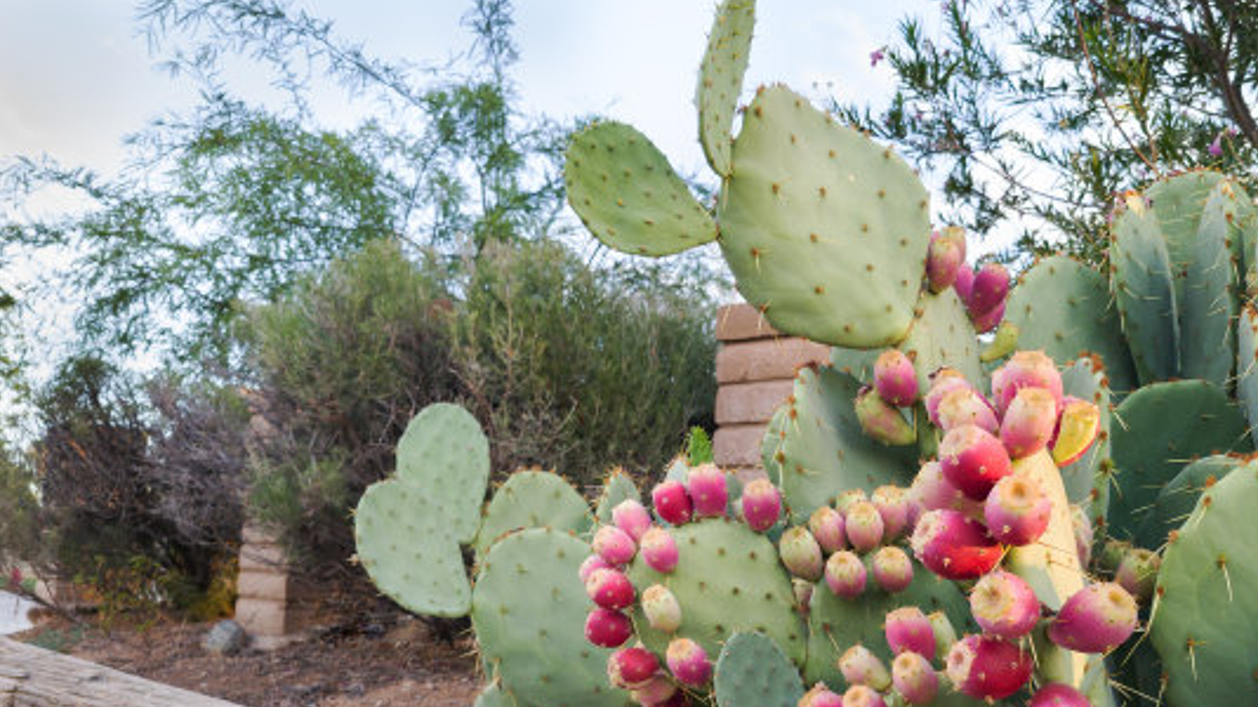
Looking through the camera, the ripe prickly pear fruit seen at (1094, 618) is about 82.5 centimetres away.
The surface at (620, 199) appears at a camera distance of 122.2 centimetres.
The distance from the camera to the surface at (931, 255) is 117.8 centimetres.
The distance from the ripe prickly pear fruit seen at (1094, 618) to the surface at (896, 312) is 40.3 centimetres.
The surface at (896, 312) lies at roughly 114.7 centimetres from the camera.
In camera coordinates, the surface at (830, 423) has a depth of 117.3 centimetres.
